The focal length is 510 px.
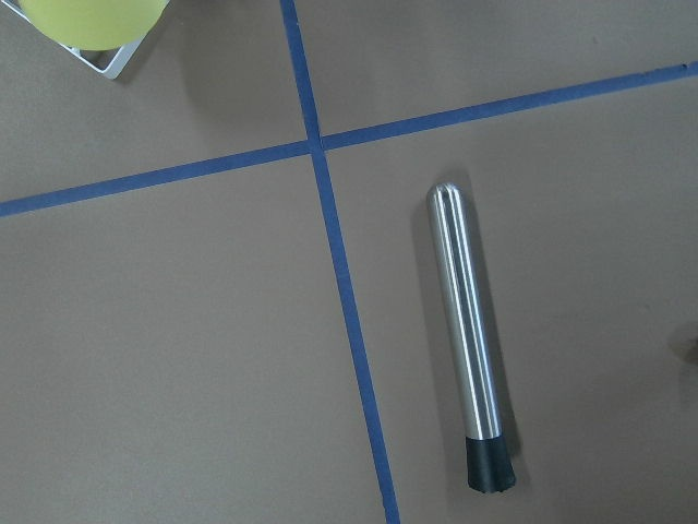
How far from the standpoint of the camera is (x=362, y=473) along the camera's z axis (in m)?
0.361

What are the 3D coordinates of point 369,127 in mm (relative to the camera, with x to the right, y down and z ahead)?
(14, -96, 353)

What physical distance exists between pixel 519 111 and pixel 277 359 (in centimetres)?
24.3

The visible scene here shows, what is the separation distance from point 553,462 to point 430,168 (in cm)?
22.7

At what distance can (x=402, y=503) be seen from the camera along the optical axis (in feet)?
1.188

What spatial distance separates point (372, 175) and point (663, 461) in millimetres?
293

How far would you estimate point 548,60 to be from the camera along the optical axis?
353mm

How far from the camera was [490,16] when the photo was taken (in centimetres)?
35.2

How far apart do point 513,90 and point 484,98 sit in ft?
0.068

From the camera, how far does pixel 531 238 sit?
357 millimetres

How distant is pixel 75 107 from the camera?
13.76 inches

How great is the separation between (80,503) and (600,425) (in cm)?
37.5

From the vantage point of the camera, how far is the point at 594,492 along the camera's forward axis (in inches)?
14.33

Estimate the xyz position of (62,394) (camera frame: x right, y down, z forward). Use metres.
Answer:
(-0.202, 0.091, 0.356)

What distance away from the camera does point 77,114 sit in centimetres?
35.0

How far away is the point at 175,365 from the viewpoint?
0.357 meters

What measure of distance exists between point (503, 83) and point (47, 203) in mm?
328

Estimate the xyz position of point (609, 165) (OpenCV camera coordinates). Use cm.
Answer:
(18.2, -7.0, 35.6)
